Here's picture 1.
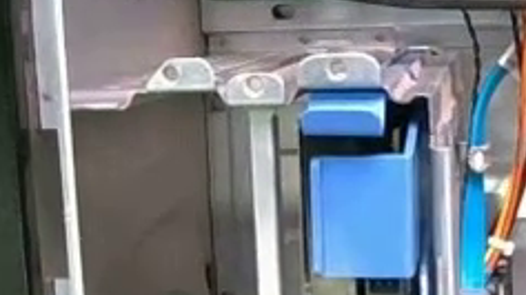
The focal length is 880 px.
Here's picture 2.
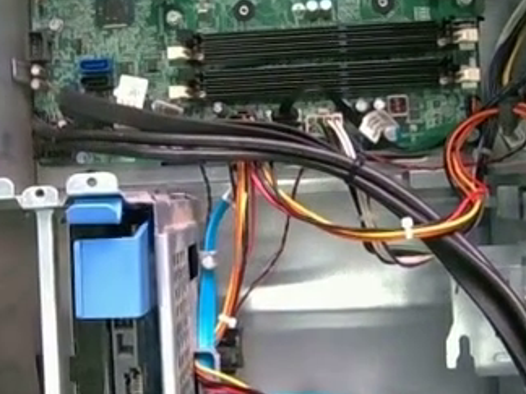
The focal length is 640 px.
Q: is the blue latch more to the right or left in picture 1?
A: right
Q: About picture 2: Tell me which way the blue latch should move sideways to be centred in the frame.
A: right
